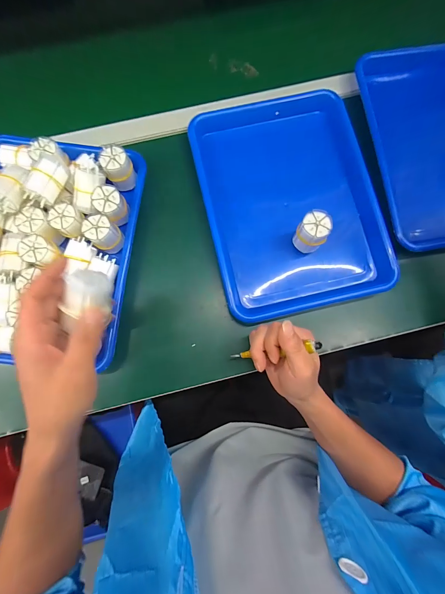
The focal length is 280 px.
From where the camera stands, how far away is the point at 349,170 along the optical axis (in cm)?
42.9

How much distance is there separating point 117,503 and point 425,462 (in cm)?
64.9

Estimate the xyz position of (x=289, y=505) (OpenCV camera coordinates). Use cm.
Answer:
(7.3, 22.7, 30.3)

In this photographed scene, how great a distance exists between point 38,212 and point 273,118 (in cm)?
38.1

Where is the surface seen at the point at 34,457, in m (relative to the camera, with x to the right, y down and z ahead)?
(-0.159, 0.135, 0.235)

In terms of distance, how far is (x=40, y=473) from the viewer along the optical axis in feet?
0.78

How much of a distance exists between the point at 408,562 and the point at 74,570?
0.33 metres

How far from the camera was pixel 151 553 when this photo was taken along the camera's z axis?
0.27 meters

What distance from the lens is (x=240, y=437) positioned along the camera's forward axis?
47.6 centimetres

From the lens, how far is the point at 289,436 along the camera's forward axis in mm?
495

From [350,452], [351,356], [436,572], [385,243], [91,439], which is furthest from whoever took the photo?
[351,356]

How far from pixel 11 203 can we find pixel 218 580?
1.491ft

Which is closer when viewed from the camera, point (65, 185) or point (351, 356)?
point (65, 185)

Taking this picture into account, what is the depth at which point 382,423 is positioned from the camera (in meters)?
0.72

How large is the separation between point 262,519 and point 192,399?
27.3cm

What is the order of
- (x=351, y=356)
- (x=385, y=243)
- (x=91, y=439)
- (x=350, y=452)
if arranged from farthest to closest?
1. (x=351, y=356)
2. (x=91, y=439)
3. (x=385, y=243)
4. (x=350, y=452)

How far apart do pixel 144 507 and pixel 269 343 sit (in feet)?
0.82

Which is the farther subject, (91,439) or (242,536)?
(91,439)

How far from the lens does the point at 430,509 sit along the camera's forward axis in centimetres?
31.3

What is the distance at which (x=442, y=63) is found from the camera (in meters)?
0.50

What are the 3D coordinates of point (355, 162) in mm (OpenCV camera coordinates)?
(204, -207, 427)

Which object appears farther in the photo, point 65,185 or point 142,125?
point 142,125

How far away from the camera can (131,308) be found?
1.434 feet
